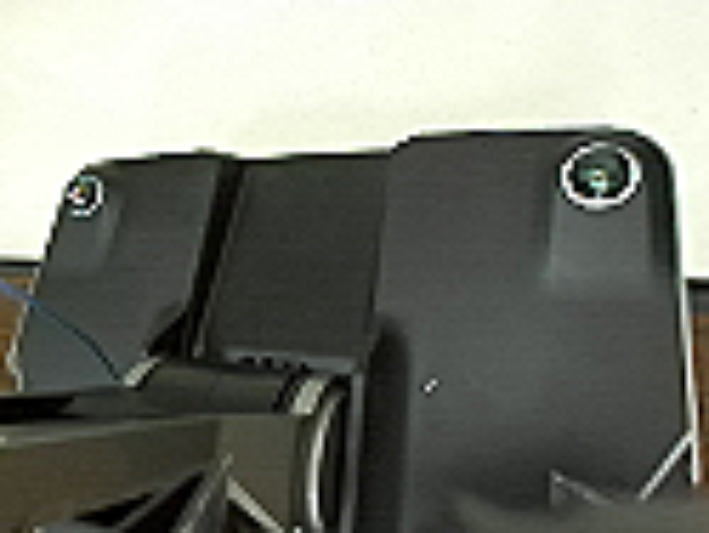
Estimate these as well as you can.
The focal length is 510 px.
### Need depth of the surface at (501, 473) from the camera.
Somewhere near 38.7 centimeters.

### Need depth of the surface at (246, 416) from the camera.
Somewhere near 29.9 centimeters.

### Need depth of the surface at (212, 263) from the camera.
Somewhere near 53.6 centimeters.

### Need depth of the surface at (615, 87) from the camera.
Somewhere near 73.4 centimeters.

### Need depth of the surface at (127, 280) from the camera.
Somewhere near 53.6 centimeters.

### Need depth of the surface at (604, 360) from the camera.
Somewhere near 39.9 centimeters.

